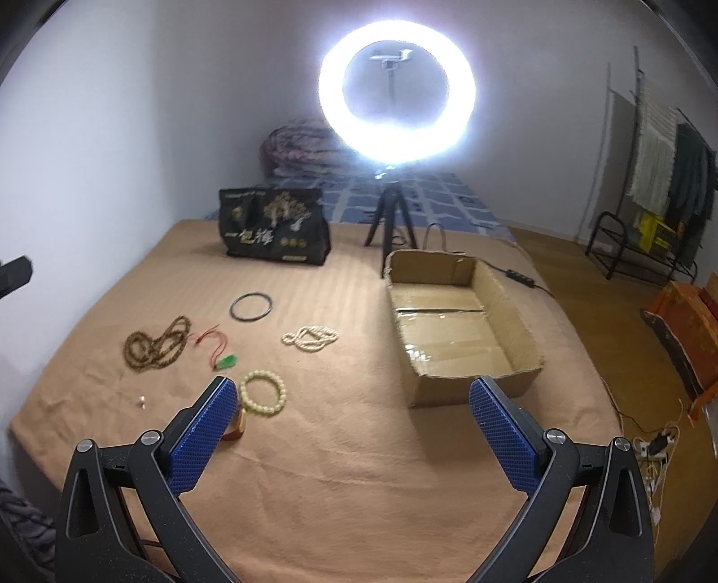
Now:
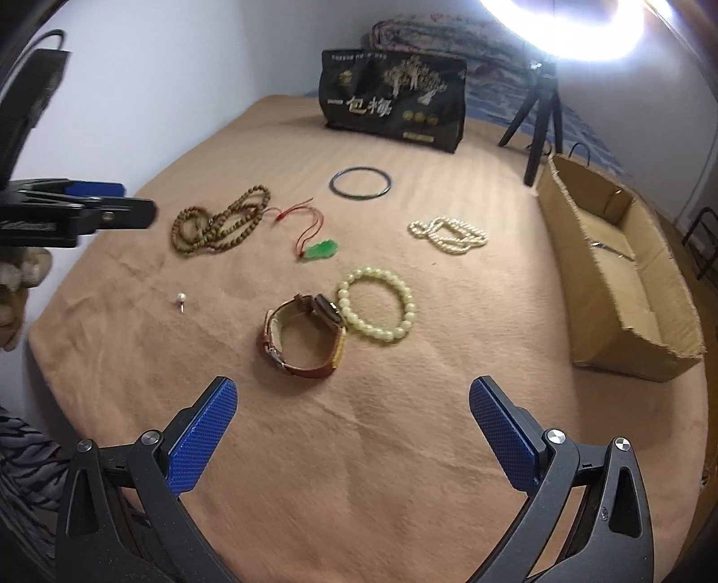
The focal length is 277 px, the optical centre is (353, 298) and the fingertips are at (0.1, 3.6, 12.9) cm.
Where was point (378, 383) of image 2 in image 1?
[268, 437]
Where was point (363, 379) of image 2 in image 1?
[260, 436]
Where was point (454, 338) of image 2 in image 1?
[313, 405]
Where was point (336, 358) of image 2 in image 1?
[241, 426]
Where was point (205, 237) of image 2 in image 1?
[151, 357]
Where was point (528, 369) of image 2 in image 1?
[369, 416]
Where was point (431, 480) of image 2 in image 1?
[311, 490]
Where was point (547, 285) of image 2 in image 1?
[386, 357]
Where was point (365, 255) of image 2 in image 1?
[254, 362]
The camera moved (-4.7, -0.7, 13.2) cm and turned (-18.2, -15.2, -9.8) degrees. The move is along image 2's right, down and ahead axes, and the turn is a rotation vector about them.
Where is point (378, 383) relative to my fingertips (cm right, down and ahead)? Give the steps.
Same point in image 1: (268, 437)
Lens distortion: too large to triangulate
Depth ≈ 17.3 cm
Right of the camera ≈ 1.6 cm
Down from the camera ≈ 5.6 cm
From the fingertips = (right, down, depth) - fingertips = (1.6, 5.6, 17.3) - (0.1, 3.6, 12.9) = (1.5, 2.0, 4.4) cm
If I closed now, would that point be between the fingertips? no
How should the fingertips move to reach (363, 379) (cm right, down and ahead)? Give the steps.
Same point in image 1: (260, 436)
Lens distortion: too large to triangulate
Depth ≈ 17.6 cm
Right of the camera ≈ 0.7 cm
Down from the camera ≈ 5.4 cm
From the fingertips = (right, down, depth) - fingertips = (0.7, 5.4, 17.6) - (0.1, 3.6, 12.9) = (0.6, 1.8, 4.7) cm
If I closed now, would that point be between the fingertips? no
